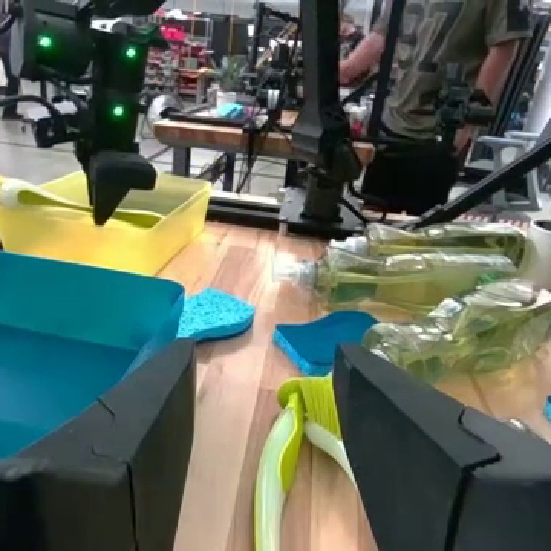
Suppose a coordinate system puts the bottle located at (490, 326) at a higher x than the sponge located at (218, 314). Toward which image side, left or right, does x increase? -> right
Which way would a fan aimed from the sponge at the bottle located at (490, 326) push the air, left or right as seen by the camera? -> right
